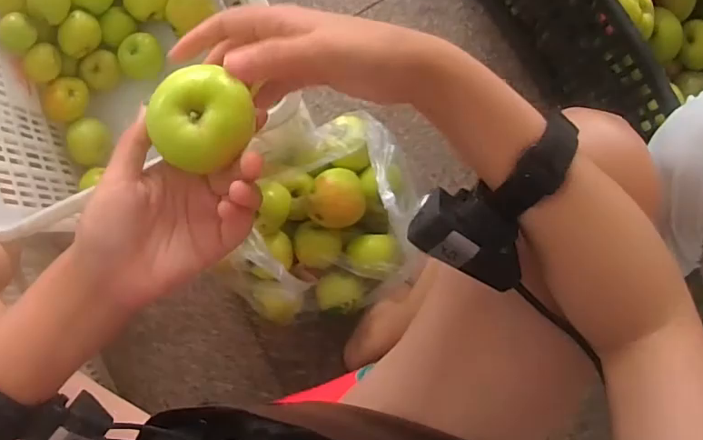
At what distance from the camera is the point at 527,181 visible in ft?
0.94

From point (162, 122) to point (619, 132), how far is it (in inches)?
11.43

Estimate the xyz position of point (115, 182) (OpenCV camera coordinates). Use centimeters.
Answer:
(-12.8, -1.9, 28.5)

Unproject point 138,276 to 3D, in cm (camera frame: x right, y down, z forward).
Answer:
(-11.7, 3.4, 29.7)

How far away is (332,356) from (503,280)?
484mm

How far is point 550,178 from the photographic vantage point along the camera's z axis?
284 mm

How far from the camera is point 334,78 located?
27.2cm

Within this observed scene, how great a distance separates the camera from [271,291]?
675 millimetres

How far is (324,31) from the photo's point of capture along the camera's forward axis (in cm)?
26.8

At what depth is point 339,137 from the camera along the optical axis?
0.67 m

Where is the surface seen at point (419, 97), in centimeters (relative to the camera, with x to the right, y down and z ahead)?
(3.6, -6.1, 28.4)

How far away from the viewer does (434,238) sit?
310 millimetres

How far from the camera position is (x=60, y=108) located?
68.5 cm

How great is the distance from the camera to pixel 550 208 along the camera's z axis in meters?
0.29
